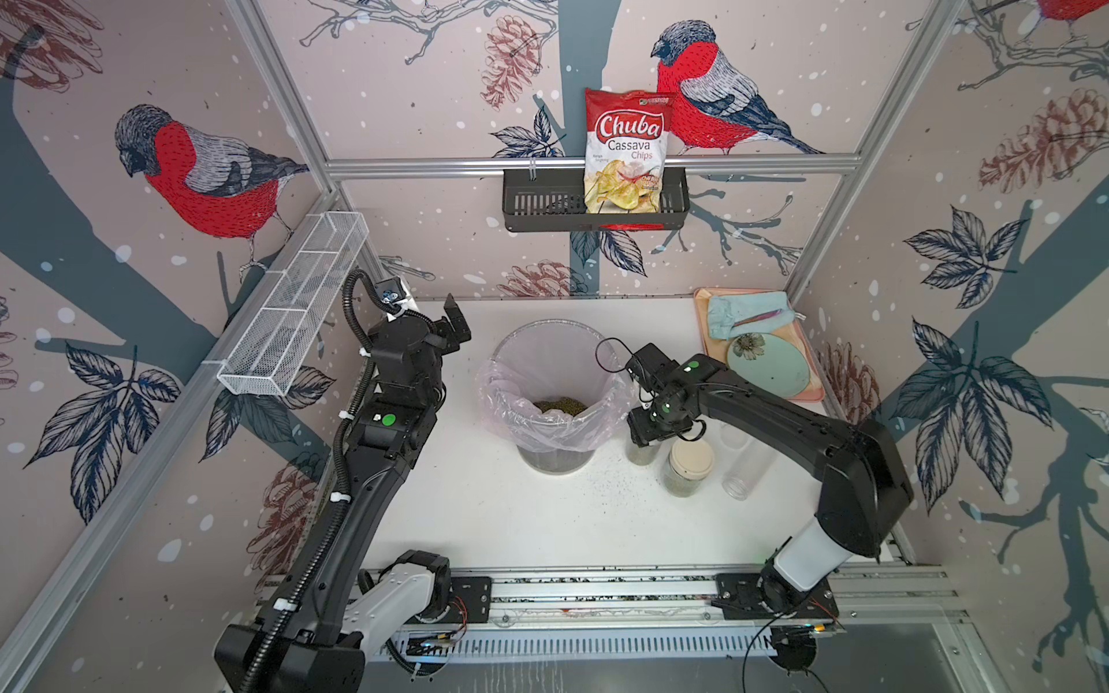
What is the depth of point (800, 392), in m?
1.002
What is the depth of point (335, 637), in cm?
40.0
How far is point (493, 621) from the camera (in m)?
0.725
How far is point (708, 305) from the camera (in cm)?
120.2
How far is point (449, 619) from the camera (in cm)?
71.9
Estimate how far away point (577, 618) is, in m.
0.728
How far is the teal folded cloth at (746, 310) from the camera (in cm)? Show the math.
Edge pixels: (706, 320), (786, 301)
Actual span ≈ 24.7 cm
Span in the image = √((786 − 706)² + (320 − 301)²) = 82 px
Focal length ≈ 420 px
Distance from the camera = focal length × actual span ÷ span in the image = 420 × 24.7 ÷ 82 = 126.5 cm
